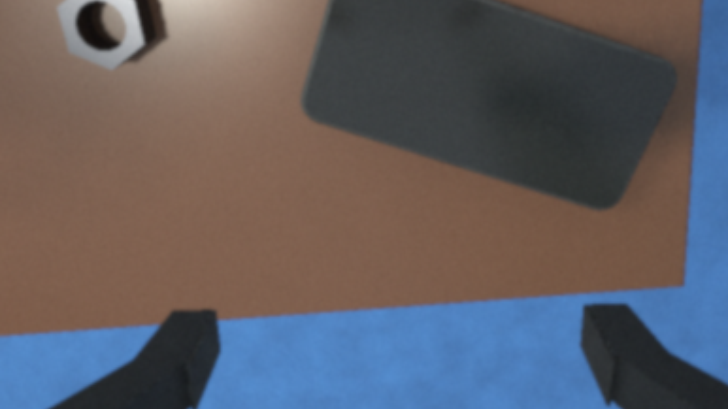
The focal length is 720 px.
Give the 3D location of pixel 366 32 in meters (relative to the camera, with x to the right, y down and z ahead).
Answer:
(0.001, -0.073, 0.306)

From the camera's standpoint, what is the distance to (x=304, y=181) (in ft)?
1.124

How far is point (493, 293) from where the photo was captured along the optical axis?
1.185ft

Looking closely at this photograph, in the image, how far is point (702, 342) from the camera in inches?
42.06

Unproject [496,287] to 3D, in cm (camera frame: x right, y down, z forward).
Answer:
(6.6, 4.1, 36.0)

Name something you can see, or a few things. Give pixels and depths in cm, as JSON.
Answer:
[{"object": "nut", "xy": [87, 32], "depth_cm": 31.2}, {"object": "phone", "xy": [483, 85], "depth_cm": 31.2}]

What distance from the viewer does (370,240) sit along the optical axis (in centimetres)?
35.3

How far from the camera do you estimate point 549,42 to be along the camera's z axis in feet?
0.996

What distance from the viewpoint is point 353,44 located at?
30.8cm

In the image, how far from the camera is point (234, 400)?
114.6 cm

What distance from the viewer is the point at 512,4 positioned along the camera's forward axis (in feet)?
1.005

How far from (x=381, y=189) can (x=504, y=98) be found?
72 millimetres
